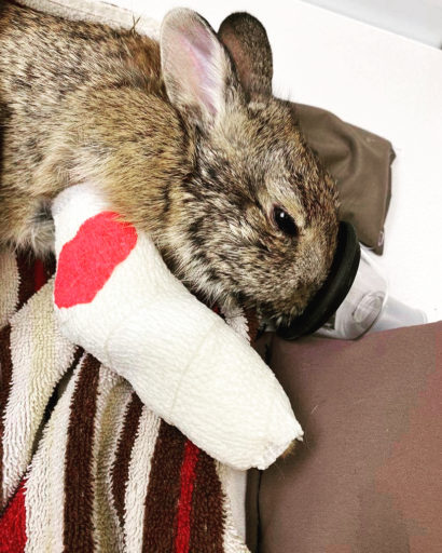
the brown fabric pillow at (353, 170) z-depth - 35 cm
